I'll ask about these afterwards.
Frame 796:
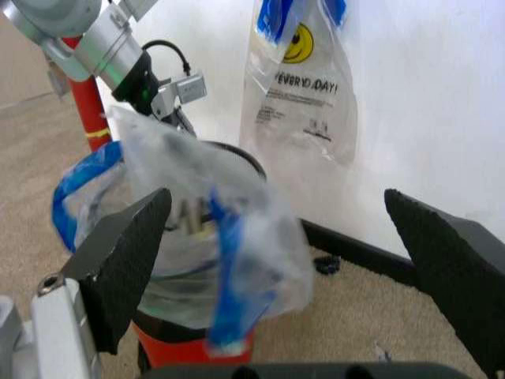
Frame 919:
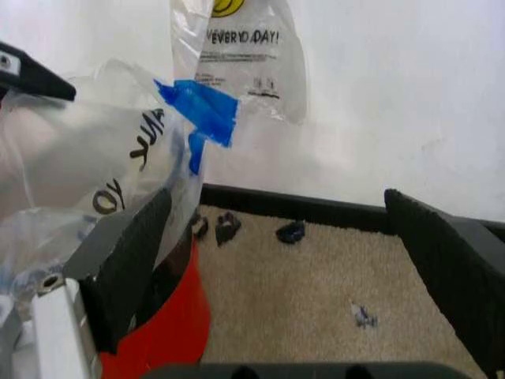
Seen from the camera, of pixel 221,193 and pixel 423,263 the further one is pixel 221,193.
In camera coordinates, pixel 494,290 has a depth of 6.9 cm.
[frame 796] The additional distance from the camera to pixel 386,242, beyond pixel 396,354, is 8.3 cm.
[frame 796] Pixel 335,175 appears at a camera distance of 54.0 cm.
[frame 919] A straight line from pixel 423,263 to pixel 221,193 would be 54.4 cm long.
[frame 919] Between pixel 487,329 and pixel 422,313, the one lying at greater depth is pixel 422,313.
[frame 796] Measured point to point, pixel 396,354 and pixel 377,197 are 21.6 cm apart.
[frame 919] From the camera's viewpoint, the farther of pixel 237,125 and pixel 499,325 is pixel 237,125.
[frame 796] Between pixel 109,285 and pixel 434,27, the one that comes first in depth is pixel 109,285.
